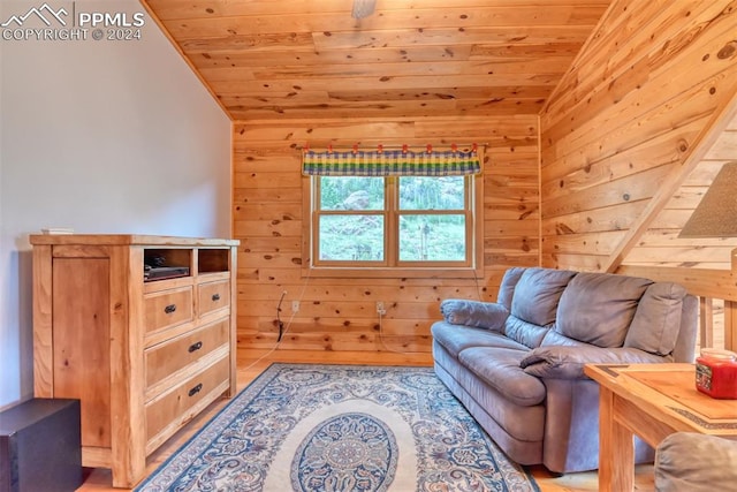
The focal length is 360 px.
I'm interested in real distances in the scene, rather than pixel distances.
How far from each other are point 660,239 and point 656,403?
1.49m

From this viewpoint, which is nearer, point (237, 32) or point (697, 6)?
point (697, 6)

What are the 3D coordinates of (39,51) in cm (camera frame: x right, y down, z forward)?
(-163, -97, 177)

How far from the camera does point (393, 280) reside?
11.6 ft

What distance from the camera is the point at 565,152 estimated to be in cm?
300

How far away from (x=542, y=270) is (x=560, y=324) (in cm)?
56

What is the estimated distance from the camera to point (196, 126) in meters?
3.05

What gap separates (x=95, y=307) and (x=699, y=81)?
9.76ft

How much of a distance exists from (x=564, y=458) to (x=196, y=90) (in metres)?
3.60

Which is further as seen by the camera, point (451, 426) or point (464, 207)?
point (464, 207)

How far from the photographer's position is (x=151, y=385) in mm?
1700

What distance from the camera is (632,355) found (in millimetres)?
1619

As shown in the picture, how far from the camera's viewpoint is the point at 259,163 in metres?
3.66

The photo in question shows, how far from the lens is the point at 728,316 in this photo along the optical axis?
1.56 meters

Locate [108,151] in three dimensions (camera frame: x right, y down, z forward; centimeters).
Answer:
(-158, -57, 217)

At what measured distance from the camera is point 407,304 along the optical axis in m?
3.54

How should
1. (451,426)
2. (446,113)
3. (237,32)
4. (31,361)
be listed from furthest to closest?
(446,113) → (237,32) → (451,426) → (31,361)

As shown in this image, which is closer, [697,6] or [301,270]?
[697,6]

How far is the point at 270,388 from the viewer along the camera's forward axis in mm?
2674

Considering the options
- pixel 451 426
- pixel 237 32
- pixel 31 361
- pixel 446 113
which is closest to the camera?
pixel 31 361

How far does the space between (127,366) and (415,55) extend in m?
2.84

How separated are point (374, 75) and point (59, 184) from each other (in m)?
2.36

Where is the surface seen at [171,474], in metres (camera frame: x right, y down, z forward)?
(-0.92, 1.07, 1.67)
